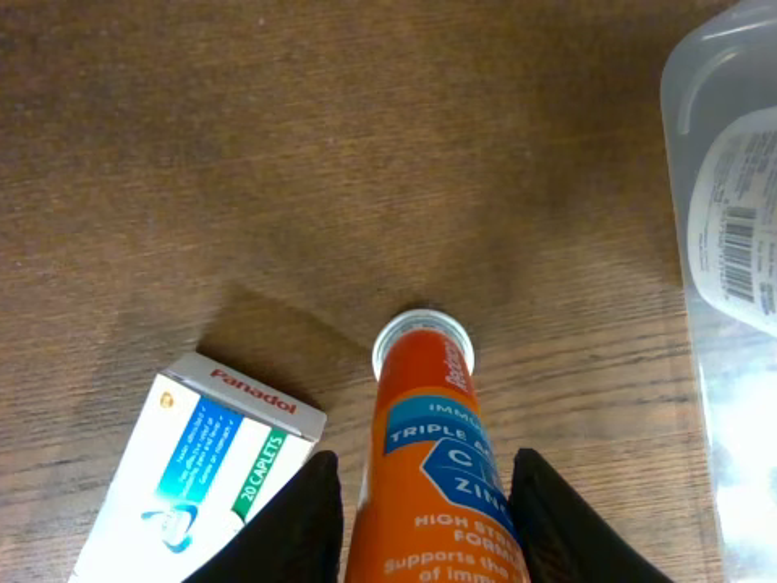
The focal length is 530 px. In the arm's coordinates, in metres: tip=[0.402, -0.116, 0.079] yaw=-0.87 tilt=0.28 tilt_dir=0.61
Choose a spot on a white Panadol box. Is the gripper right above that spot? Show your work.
White Panadol box: pixel (225, 436)
Spot straight below the gripper: (424, 478)
Gap right in the image ≈ -0.059 m
Gap up in the image ≈ -0.020 m, after correcting for the viewing angle (in raw pixels, the point is above the landing spot)
Image right, in the arm's axes = (cos(yaw), sin(yaw)) = (cos(-0.87), sin(-0.87)) = (0.645, -0.764)
Image up, in the arm's axes = (-sin(yaw), cos(yaw)) = (0.764, 0.645)
Move = gap right × image right + gap up × image up = -0.059 × (0.645, -0.764) + (-0.020) × (0.764, 0.645) = (-0.053, 0.032) m
New position = tip + move = (0.402, -0.116) + (-0.053, 0.032) = (0.349, -0.084) m
Length of the move = √((-0.053)² + 0.032²) = 0.062 m
Lined up (within 0.02 m)? 0.062 ≥ 0.02, so no
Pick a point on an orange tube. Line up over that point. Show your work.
Orange tube: pixel (434, 531)
Spot straight below the gripper: (424, 478)
Gap right in the image ≈ 0.001 m
Gap up in the image ≈ 0.006 m, after correcting for the viewing angle (in raw pixels, the point is below the landing spot)
Image right, in the arm's axes = (cos(yaw), sin(yaw)) = (cos(-0.87), sin(-0.87)) = (0.645, -0.764)
Image up, in the arm's axes = (-sin(yaw), cos(yaw)) = (0.764, 0.645)
Move = gap right × image right + gap up × image up = 0.001 × (0.645, -0.764) + 0.006 × (0.764, 0.645) = (0.005, 0.003) m
New position = tip + move = (0.402, -0.116) + (0.005, 0.003) = (0.407, -0.113) m
Length of the move = √(0.005² + 0.003²) = 0.006 m
Lined up before moving (within 0.02 m)? 0.006 < 0.02, so yes
